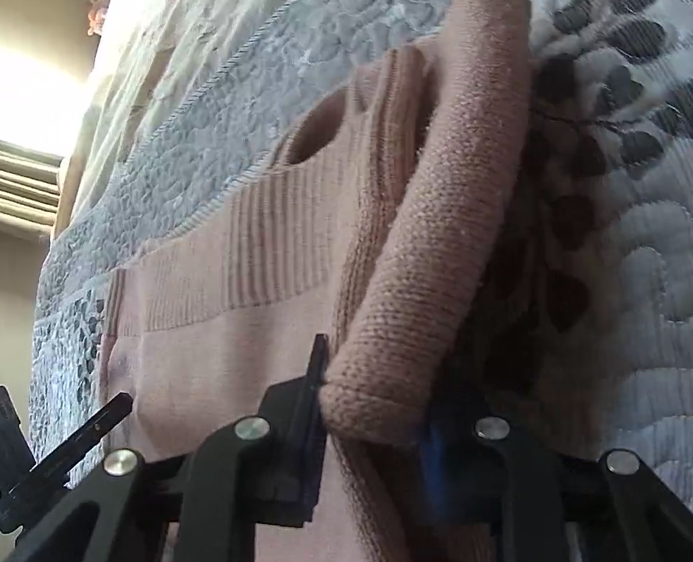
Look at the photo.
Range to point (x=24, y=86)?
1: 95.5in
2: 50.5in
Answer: 2
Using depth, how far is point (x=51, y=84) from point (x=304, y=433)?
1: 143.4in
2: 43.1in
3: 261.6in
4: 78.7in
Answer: 4
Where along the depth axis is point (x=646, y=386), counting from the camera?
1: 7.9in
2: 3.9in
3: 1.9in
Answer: 2
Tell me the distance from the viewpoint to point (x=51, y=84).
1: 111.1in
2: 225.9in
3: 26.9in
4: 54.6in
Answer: 4
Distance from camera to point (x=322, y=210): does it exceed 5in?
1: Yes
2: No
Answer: 1
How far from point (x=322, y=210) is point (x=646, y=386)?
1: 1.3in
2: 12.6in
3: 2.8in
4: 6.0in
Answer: 4
